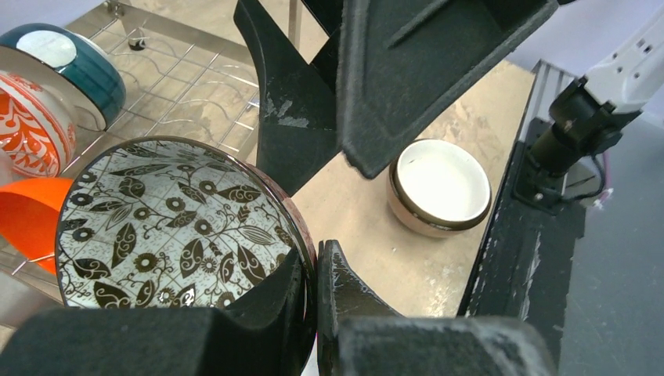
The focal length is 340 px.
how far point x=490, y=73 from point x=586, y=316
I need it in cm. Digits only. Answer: 46.4
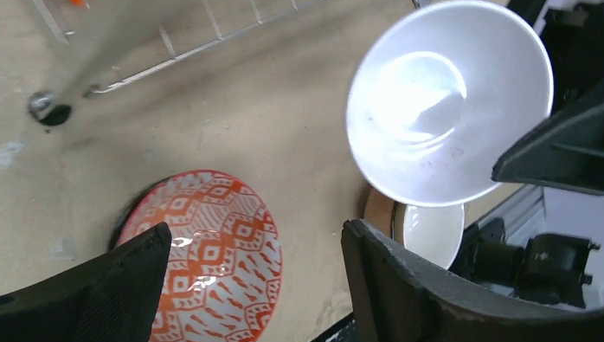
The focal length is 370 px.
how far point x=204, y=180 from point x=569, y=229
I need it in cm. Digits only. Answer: 79.1
